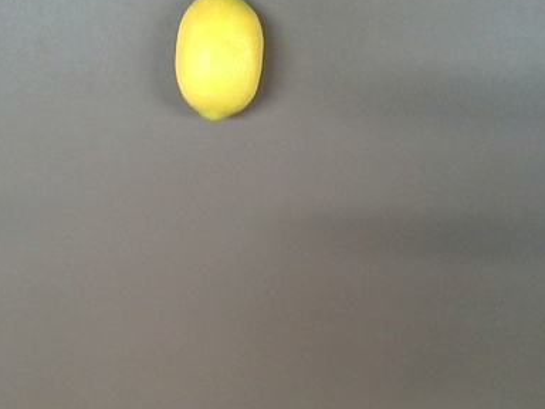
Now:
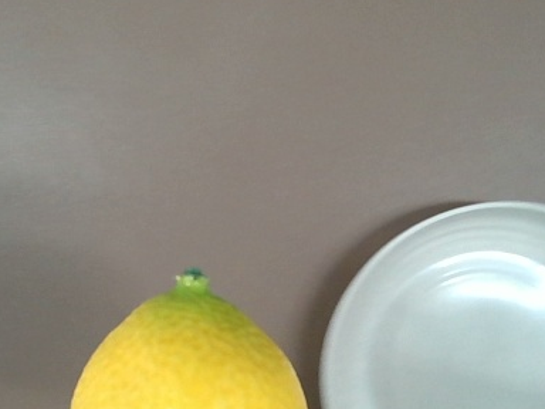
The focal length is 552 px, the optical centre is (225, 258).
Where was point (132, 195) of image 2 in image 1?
[469, 9]
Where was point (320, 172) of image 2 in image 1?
out of view
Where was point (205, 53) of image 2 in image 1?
out of view
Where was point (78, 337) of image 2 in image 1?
[422, 135]
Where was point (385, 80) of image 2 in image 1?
out of view
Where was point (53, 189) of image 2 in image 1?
[401, 14]
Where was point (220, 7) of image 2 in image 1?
out of view
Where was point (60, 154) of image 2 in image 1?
out of view
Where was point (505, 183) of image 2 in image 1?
out of view
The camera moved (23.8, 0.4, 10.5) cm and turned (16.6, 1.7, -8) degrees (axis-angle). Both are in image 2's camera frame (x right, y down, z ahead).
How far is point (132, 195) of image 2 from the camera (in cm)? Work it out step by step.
Same point in image 1: (469, 9)
Lens distortion: small
Without the rotation = (469, 9) rotated by (-16.6, -1.7, 8) degrees = (452, 216)
Shift in x = 452 - 132 = 320 px
Pixels from centre = 452 - 225 = 227 px
Depth = (focal length * move right - pixels from centre * move ahead) / shift = (552 * 23.8 - 227 * 10.5) / 320 = (13137.6 - 2383.5) / 320 = 10754.1 / 320 = 33.6 cm
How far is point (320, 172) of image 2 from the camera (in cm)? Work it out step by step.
Same point in image 1: out of view, so can't triangulate
Depth ≈ 32.7 cm
